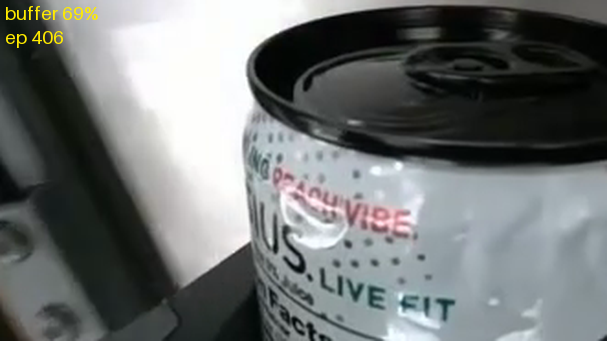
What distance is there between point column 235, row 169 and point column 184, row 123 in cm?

1.4 centimeters

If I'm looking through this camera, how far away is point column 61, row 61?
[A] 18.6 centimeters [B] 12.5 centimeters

B

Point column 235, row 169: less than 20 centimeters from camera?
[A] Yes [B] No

A

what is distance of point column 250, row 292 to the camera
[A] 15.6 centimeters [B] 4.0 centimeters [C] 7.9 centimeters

C

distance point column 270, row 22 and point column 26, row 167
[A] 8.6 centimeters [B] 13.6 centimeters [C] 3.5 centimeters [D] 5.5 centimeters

D

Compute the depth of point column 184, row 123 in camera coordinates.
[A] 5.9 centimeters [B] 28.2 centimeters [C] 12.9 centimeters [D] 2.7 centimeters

C

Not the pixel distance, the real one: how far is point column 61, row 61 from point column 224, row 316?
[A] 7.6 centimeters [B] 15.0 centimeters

A

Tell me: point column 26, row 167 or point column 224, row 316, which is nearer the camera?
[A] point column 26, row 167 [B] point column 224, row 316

B

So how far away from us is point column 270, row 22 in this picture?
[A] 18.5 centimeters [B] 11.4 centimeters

B

